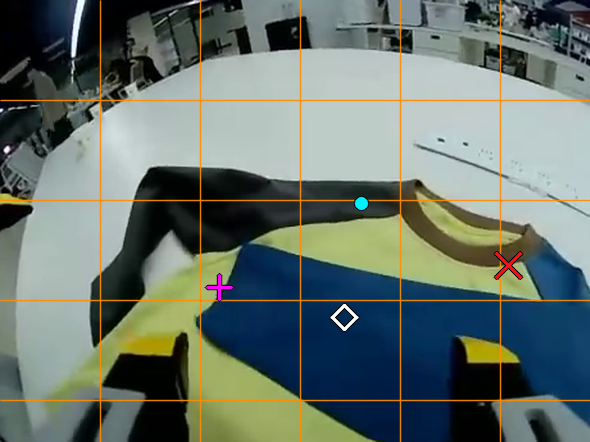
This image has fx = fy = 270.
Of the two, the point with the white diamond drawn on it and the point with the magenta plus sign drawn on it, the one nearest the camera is the point with the white diamond drawn on it.
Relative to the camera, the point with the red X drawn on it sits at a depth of 15.8 cm.
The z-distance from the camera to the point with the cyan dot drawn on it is 24.1 cm.
